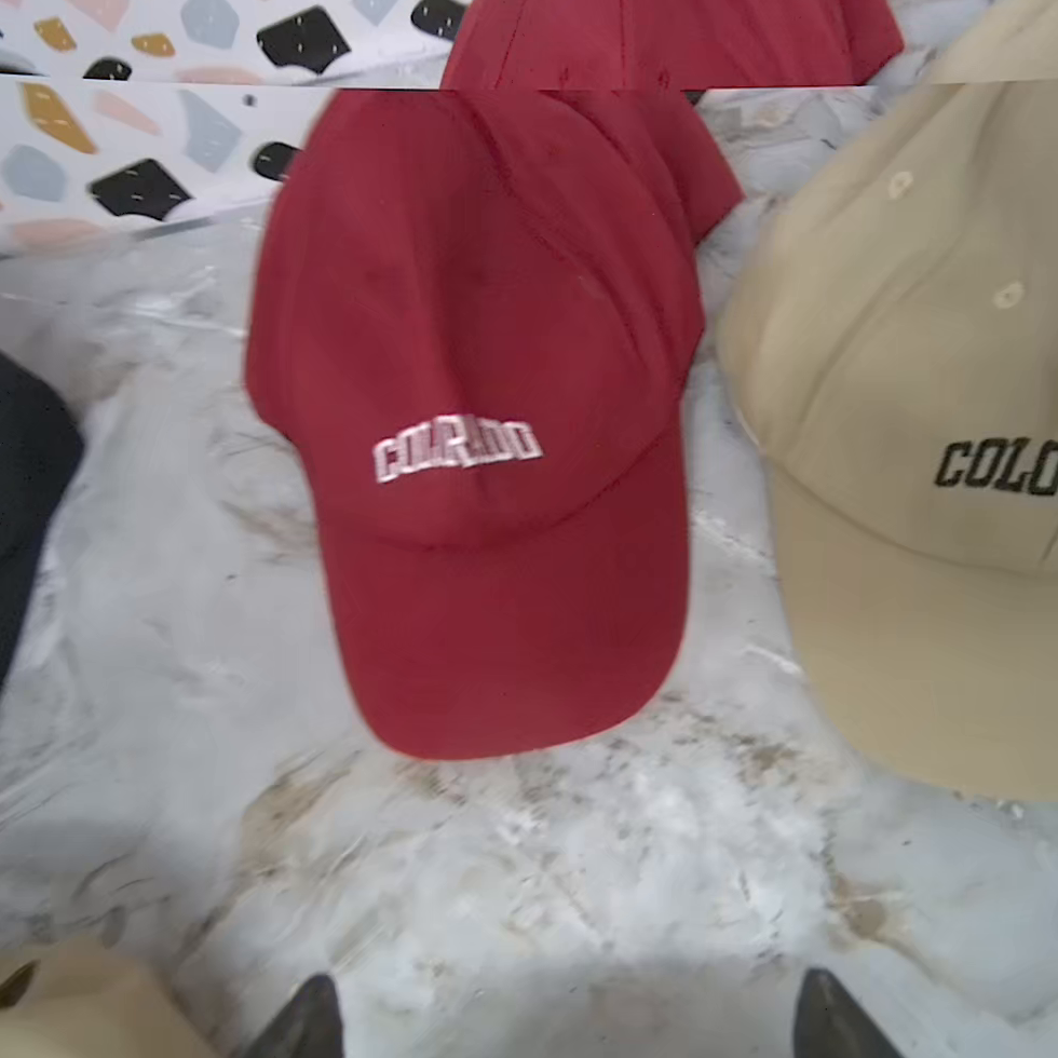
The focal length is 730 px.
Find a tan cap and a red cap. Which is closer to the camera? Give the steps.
Tan cap: at (1013, 313), depth ~ 26.2 cm
Red cap: at (480, 317), depth ~ 30.1 cm
Compare the depths: 26.2 < 30.1
Closer: tan cap
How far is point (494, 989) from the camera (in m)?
0.271
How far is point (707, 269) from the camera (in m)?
0.316
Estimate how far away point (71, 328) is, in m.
0.404
